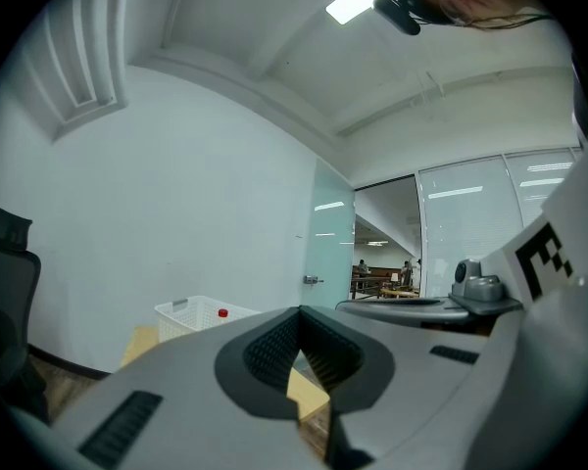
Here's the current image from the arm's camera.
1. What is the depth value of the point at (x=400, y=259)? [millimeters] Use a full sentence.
The point at (x=400, y=259) appears at a camera distance of 3852 mm.
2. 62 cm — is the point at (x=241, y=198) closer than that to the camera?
nope
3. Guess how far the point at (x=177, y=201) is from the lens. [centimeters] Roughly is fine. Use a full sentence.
In camera coordinates, the point at (x=177, y=201) has a depth of 81 cm.
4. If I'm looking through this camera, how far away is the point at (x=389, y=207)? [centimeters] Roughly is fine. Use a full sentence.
The point at (x=389, y=207) has a depth from the camera of 332 cm.
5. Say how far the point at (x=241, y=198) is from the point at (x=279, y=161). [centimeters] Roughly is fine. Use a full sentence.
From the point at (x=241, y=198) to the point at (x=279, y=161) it is 56 cm.
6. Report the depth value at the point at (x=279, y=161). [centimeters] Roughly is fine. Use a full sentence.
The range from the camera to the point at (x=279, y=161) is 133 cm.
